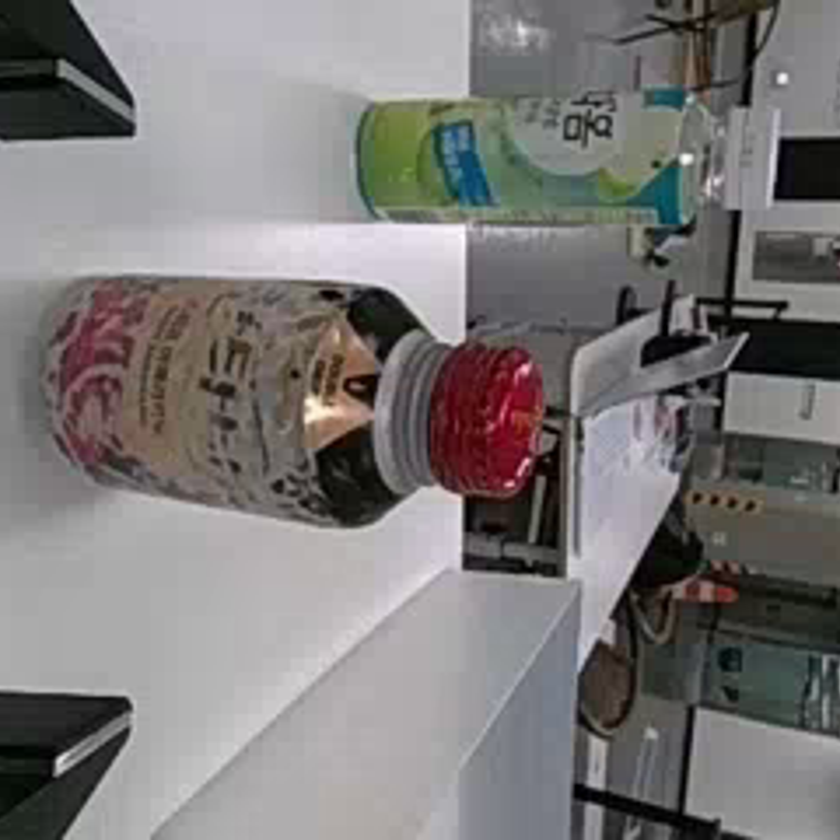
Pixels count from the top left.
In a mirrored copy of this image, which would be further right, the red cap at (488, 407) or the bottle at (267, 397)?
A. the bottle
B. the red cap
A.
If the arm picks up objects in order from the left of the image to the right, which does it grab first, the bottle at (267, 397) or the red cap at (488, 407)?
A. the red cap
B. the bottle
B.
